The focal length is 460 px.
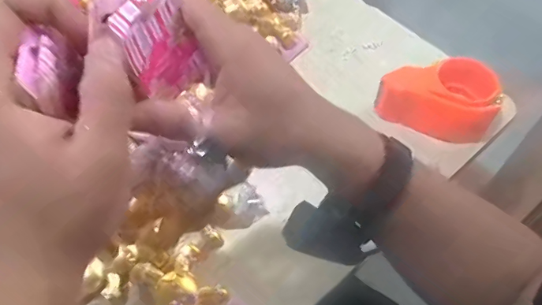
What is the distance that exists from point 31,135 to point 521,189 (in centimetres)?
72.8

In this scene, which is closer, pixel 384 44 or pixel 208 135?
pixel 208 135

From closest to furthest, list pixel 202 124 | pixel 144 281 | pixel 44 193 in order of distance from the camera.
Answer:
pixel 44 193
pixel 202 124
pixel 144 281

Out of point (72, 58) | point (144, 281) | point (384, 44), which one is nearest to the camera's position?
point (72, 58)

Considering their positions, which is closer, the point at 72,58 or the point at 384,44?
the point at 72,58

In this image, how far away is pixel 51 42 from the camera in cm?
21.4

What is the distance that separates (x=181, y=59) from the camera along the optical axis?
26.7 centimetres

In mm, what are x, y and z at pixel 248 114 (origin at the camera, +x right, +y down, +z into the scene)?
(-13, -22, 264)

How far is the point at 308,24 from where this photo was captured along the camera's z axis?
2.372 feet

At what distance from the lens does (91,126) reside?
0.20 meters

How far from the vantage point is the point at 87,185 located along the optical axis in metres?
0.21

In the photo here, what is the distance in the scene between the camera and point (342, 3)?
2.401ft

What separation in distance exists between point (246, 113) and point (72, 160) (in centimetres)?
9.9

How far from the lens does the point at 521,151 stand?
68.3 cm

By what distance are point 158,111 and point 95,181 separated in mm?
58

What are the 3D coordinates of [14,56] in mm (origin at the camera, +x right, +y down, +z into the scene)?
(-107, -40, 197)

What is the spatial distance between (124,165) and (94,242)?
43 mm

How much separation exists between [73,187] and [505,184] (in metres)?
0.70

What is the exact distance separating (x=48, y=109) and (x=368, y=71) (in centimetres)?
53.1

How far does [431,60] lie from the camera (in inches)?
26.49

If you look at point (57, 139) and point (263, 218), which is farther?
point (263, 218)

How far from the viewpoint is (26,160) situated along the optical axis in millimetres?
193

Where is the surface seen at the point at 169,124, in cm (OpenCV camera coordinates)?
(-5.6, -1.5, 25.3)
